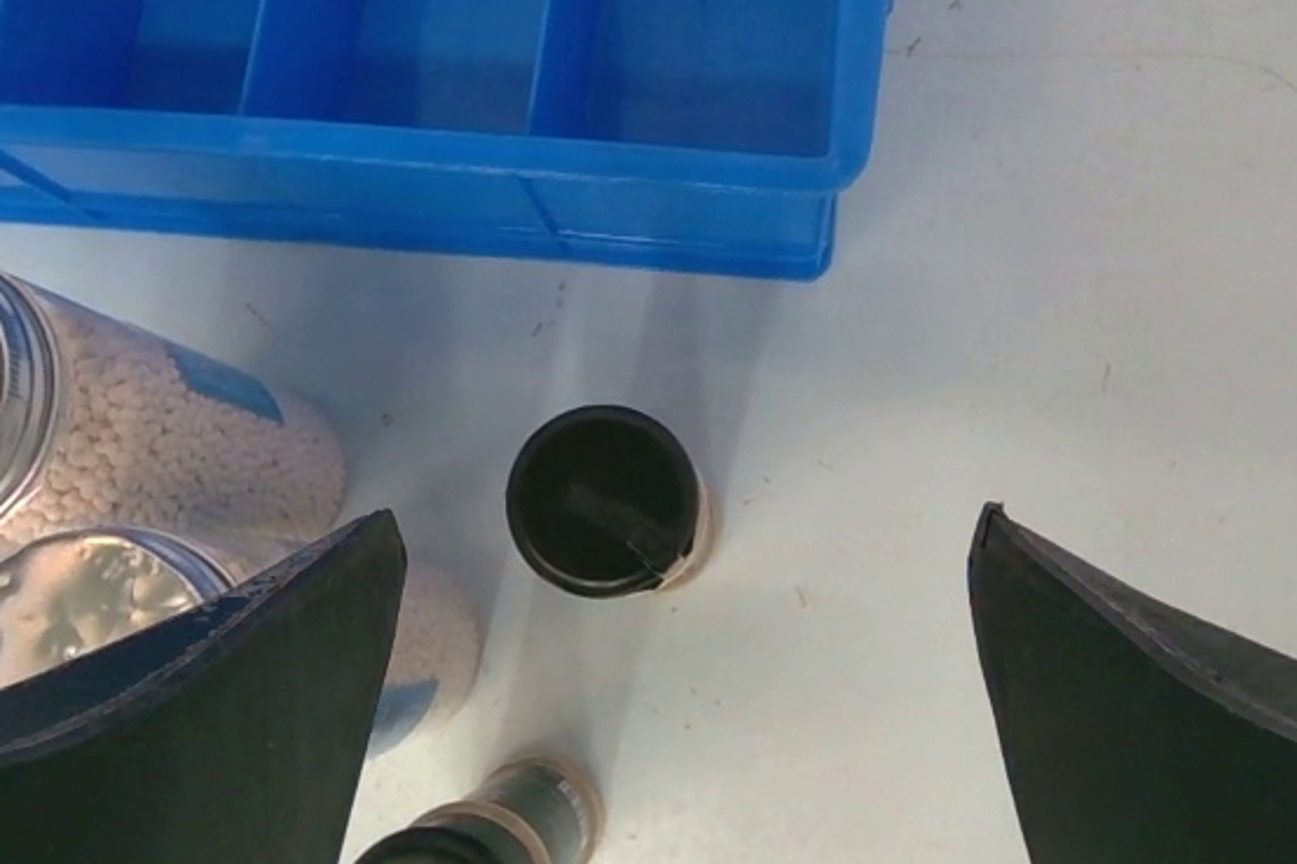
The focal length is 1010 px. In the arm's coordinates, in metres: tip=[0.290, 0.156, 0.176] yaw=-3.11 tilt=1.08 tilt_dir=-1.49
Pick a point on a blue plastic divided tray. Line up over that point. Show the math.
Blue plastic divided tray: at (155, 52)
Spot straight below the gripper: (741, 580)
Gap right in the image ≈ -0.203 m
Gap up in the image ≈ 0.185 m
Image right, in the arm's axes = (cos(yaw), sin(yaw)) = (cos(-3.11), sin(-3.11)) = (-1.000, -0.032)
Image up, in the arm's axes = (-sin(yaw), cos(yaw)) = (0.032, -1.000)
Move = gap right · image right + gap up · image up = -0.203 · (-1.000, -0.032) + 0.185 · (0.032, -1.000) = (0.209, -0.179) m
Target = tip + move = (0.290, 0.156) + (0.209, -0.179) = (0.499, -0.023) m
Distance to move = √(0.209² + (-0.179)²) = 0.275 m
Lined up already (within 0.02 m)? 0.275 ≥ 0.02, so no
